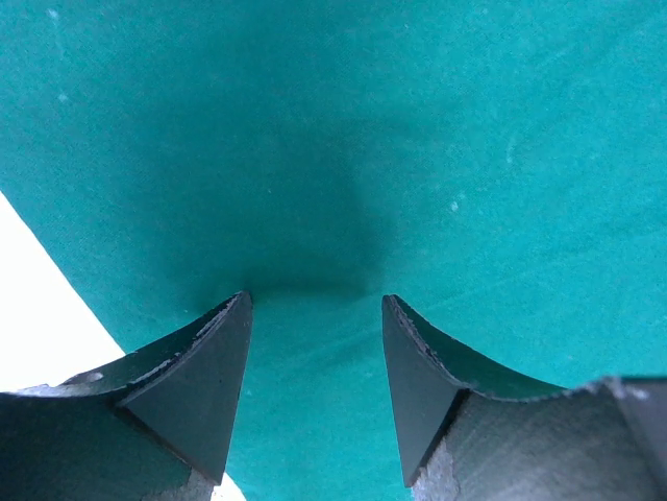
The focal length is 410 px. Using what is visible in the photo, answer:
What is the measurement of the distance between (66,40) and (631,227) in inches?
8.22

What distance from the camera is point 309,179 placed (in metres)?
0.13

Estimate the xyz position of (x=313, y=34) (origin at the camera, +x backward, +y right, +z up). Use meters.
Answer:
(-0.110, -0.005, 0.059)

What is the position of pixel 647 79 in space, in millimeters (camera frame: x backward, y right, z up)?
(-136, 106, 59)

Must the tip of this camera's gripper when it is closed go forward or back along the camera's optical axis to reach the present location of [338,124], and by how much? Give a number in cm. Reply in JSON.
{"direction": "back", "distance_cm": 2.6}

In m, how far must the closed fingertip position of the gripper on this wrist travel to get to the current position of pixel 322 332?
0.02

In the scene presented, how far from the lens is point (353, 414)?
20.1 centimetres

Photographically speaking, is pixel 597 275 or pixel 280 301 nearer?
pixel 280 301

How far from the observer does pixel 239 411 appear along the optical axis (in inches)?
7.21

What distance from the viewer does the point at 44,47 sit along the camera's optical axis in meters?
0.10

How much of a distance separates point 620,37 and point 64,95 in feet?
0.54

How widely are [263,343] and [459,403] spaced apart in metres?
0.11

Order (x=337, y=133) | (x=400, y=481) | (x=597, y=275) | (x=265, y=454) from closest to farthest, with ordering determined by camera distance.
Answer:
(x=337, y=133) < (x=597, y=275) < (x=265, y=454) < (x=400, y=481)

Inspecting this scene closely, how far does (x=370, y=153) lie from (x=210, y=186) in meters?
0.05

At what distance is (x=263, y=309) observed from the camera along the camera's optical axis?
0.15 metres

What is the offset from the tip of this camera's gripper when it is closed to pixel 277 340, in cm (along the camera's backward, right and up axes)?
(-1.5, -1.7, -1.7)

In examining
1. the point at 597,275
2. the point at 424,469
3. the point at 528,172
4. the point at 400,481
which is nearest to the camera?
the point at 424,469

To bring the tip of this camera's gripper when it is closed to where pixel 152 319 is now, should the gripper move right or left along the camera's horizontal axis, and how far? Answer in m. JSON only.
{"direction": "left", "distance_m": 0.060}

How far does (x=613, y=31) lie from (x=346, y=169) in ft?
0.30

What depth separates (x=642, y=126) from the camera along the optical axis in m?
0.15

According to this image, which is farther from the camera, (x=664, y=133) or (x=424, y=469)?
(x=664, y=133)

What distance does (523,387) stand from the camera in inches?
2.62

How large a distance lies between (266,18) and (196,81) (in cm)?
2.5

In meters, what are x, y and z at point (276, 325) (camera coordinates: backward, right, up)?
(-0.160, -0.021, -0.027)

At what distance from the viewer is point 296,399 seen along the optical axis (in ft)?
0.61

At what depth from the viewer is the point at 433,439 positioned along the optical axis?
0.08 meters

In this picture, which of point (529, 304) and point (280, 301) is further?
point (529, 304)
